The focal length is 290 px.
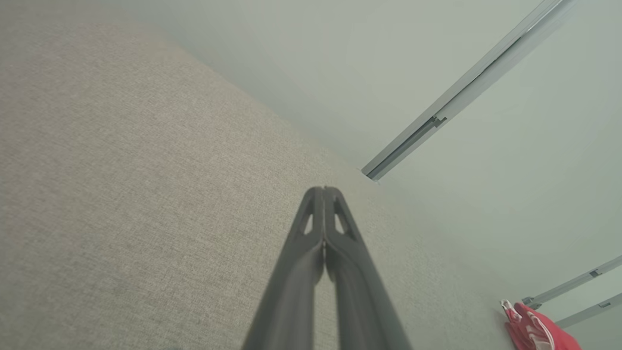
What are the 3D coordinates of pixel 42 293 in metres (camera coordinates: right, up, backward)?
(-0.138, -0.061, -0.157)

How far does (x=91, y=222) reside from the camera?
19.1cm

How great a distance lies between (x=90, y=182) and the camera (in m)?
0.205

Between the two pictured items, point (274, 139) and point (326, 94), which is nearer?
point (274, 139)

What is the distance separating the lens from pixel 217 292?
0.698ft

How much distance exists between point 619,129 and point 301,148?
0.879 meters

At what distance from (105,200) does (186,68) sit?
23.4 cm

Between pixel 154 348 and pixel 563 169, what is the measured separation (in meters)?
1.024

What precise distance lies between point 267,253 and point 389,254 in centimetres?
18.3

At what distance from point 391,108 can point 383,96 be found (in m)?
0.041

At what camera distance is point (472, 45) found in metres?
0.607

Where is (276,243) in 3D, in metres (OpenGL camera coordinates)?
(-0.030, -0.061, -0.271)

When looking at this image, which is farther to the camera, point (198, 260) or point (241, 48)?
point (241, 48)

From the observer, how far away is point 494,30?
1.932 feet

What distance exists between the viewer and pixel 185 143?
0.922 feet

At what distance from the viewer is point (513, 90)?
66.8cm

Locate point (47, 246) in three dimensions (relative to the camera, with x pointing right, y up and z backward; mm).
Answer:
(-147, -40, -170)

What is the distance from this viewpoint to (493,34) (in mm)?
593

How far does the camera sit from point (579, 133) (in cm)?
71.7

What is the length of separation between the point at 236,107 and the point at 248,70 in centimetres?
32.3

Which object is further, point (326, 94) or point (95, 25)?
point (326, 94)

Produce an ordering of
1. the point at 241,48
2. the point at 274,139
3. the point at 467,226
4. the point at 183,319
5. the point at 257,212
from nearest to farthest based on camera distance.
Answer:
1. the point at 183,319
2. the point at 257,212
3. the point at 274,139
4. the point at 241,48
5. the point at 467,226

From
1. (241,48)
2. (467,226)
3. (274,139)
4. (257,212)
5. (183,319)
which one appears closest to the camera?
(183,319)
